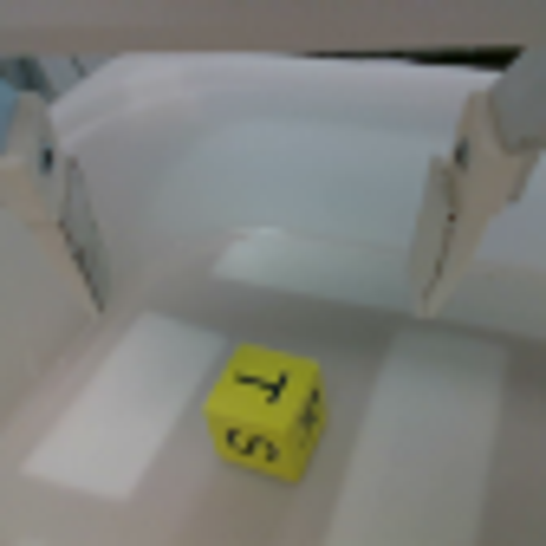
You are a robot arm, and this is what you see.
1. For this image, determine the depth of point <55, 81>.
52.8 centimetres
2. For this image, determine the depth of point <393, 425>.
27.7 centimetres
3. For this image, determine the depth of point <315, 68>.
32.6 centimetres
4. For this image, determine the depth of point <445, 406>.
28.1 centimetres
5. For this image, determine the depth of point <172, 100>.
33.8 centimetres
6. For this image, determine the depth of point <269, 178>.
35.8 centimetres
